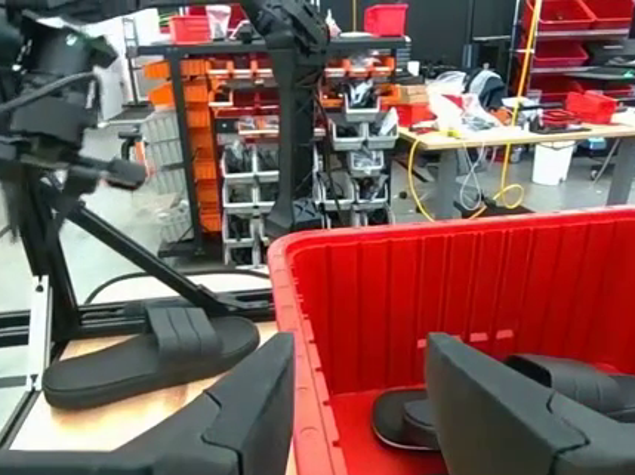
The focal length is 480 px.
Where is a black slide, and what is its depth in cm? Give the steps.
Pixel: (194, 345)
Edge pixels: (43, 377), (252, 322)
Size in pixels = √((252 - 43)² + (377 - 322)²) = 216 px
Physical size ≈ 26.1 cm
Depth = focal length × physical size / size in pixels = 480 × 26.1 / 216 = 58.0 cm
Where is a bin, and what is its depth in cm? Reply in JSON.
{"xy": [625, 289], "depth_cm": 53.5}
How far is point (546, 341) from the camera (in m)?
0.572
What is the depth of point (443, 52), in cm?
432.7
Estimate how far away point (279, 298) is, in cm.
36.8
